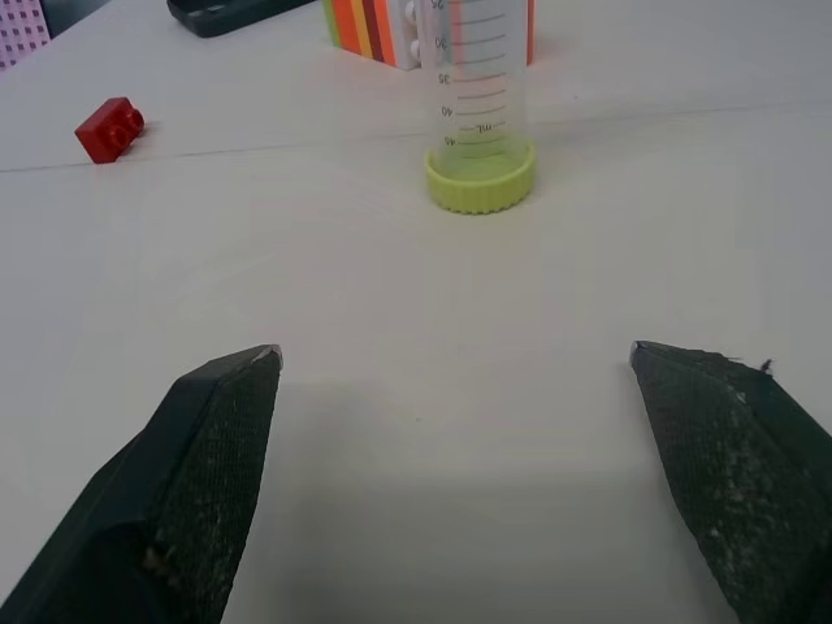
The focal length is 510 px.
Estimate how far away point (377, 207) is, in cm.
18.1
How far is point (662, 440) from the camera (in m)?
0.087
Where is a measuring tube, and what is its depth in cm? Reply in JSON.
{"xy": [472, 39], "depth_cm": 14.1}
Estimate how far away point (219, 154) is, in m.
0.227
